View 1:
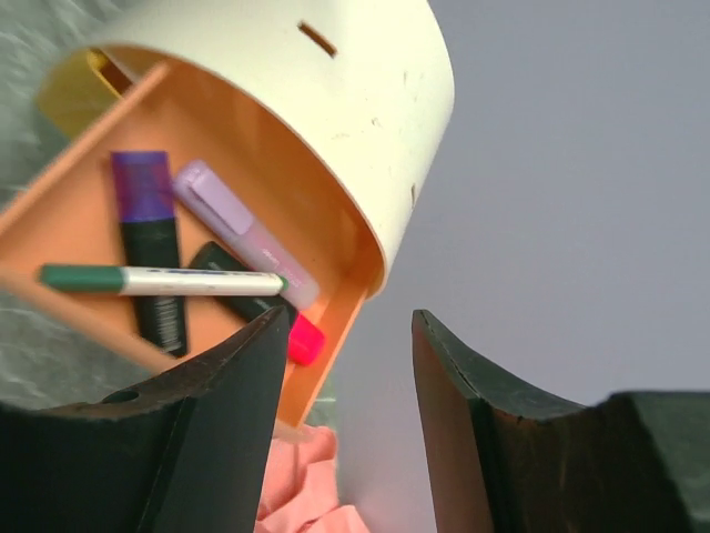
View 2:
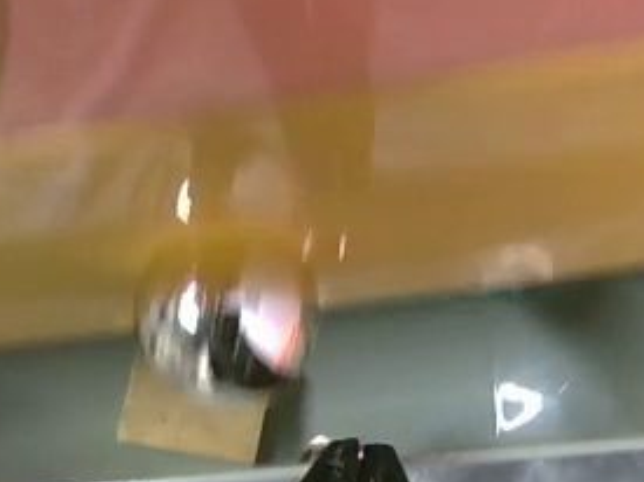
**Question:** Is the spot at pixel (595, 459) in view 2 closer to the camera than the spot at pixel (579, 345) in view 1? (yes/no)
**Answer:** Yes

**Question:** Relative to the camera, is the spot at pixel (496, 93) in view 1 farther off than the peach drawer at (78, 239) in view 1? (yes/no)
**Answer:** Yes

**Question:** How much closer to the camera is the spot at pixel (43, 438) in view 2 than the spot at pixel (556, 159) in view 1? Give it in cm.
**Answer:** 20.3 centimetres

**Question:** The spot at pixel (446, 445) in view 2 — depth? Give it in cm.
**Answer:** 23.2 centimetres

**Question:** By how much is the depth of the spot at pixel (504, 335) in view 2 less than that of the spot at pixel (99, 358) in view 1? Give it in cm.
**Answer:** 12.9 centimetres

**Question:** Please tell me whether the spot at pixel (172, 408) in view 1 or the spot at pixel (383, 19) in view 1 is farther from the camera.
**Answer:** The spot at pixel (383, 19) in view 1

